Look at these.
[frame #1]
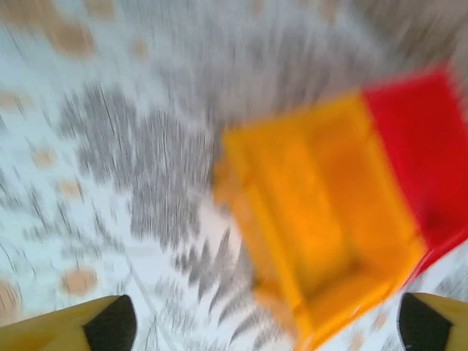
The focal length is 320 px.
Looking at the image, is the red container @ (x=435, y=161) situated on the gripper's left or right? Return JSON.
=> {"estimate": "right"}
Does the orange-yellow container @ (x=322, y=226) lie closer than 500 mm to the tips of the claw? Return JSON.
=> {"estimate": true}
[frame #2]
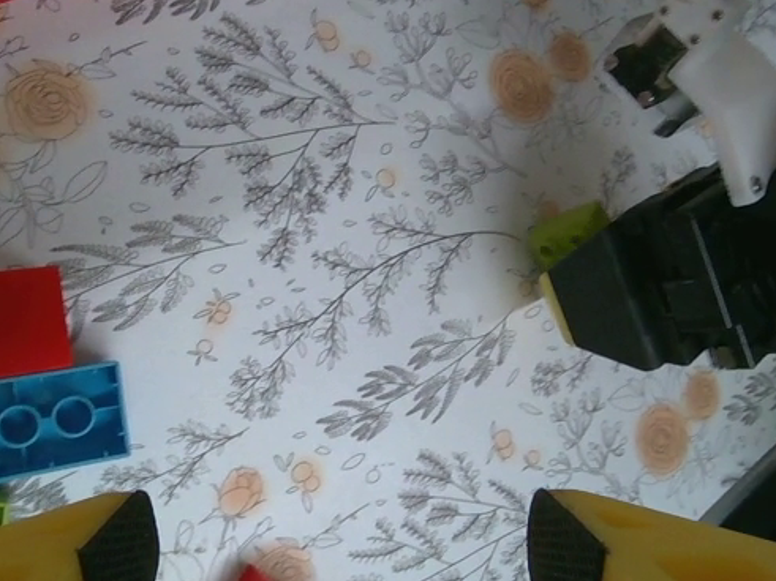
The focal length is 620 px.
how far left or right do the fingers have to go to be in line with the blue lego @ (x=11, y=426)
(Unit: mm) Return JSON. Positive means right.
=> {"right_mm": -102}
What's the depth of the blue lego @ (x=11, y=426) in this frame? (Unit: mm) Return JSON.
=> {"estimate_mm": 191}
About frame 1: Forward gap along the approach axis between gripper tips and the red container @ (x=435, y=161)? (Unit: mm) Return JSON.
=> {"estimate_mm": 242}
